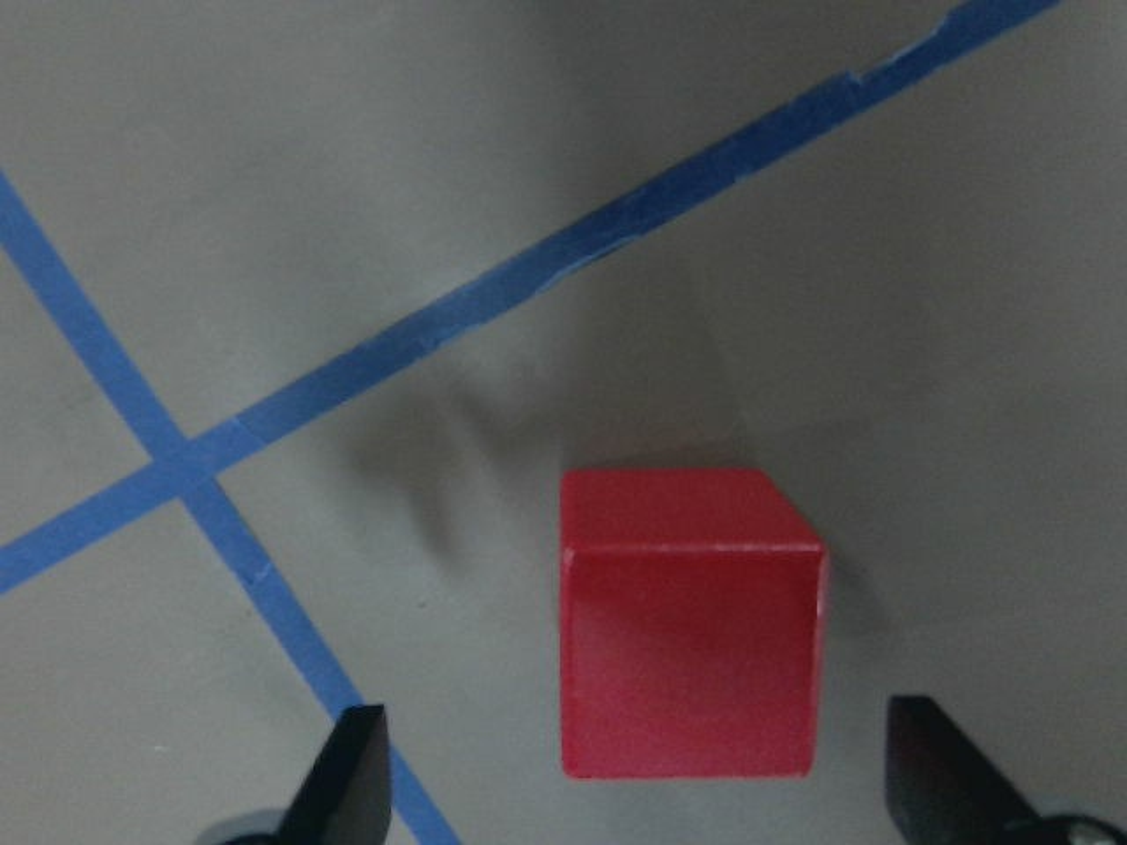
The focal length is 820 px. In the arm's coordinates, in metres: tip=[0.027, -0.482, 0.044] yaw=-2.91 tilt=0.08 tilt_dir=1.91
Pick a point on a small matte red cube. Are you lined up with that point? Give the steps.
Small matte red cube: pixel (691, 567)
Spot straight below the gripper: (631, 718)
Gap right in the picture: about 0.011 m
Gap up in the picture: about 0.033 m
Picture right, in the arm's axes = (cos(yaw), sin(yaw)) = (cos(-2.91), sin(-2.91)) = (-0.973, -0.230)
Picture up, in the arm's axes = (-sin(yaw), cos(yaw)) = (0.230, -0.973)
Move = gap right * picture right + gap up * picture up = 0.011 * (-0.973, -0.230) + 0.033 * (0.230, -0.973) = (-0.003, -0.035) m
New position = tip + move = (0.027, -0.482) + (-0.003, -0.035) = (0.024, -0.517) m
Length of the move = sqrt((-0.003)^2 + (-0.035)^2) = 0.035 m
Lined up (within 0.02 m)? 0.035 >= 0.02, so no
